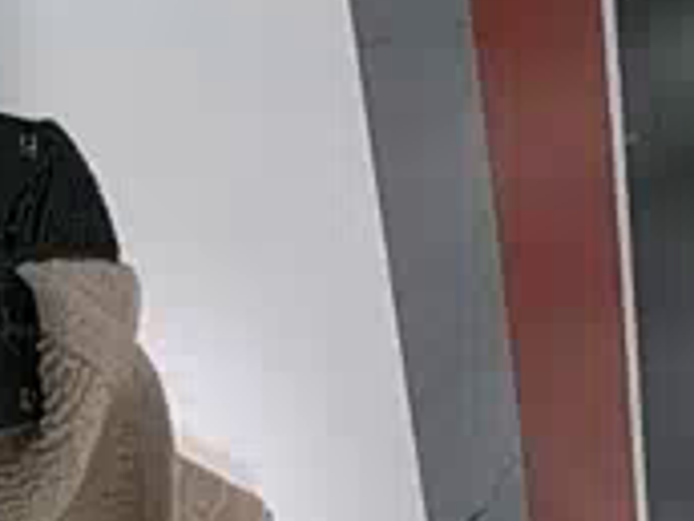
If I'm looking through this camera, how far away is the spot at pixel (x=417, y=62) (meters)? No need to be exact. 2.0 m
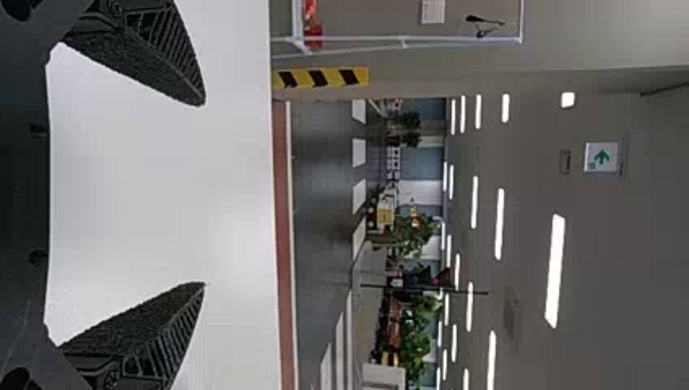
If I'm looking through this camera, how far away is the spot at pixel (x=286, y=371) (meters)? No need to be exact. 3.2 m
